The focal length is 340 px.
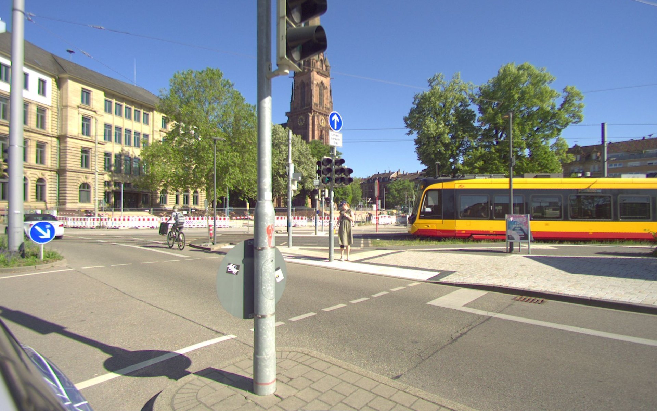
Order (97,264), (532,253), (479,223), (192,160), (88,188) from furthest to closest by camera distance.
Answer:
(88,188)
(192,160)
(479,223)
(532,253)
(97,264)

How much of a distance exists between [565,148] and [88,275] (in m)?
54.4

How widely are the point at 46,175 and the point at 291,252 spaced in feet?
158

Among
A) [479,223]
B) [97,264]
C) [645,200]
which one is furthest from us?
[645,200]

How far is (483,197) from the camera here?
19814 mm

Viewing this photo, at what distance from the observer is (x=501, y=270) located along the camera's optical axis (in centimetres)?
829

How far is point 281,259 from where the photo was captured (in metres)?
11.5

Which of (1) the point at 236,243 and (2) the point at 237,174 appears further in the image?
(2) the point at 237,174

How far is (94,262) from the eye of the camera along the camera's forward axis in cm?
1005

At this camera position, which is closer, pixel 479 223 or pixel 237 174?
pixel 479 223

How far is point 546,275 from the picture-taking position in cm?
774

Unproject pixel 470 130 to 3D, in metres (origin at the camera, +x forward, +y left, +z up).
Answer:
(48.91, -21.05, 10.23)

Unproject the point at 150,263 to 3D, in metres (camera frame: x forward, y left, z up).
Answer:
(10.03, 5.08, -1.70)

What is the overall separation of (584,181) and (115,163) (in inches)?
2402

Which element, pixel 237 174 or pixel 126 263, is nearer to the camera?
pixel 126 263

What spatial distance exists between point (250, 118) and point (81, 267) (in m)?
9.24

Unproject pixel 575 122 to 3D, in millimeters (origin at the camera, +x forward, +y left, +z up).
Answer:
(43778, -32266, 10189)

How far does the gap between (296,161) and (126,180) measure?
2790 cm

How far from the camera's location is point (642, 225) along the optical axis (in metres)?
16.7

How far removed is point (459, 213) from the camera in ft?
57.7

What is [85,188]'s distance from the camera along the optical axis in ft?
161

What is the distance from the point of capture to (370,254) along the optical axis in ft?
40.4

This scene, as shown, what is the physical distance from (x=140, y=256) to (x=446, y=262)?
10.0 m
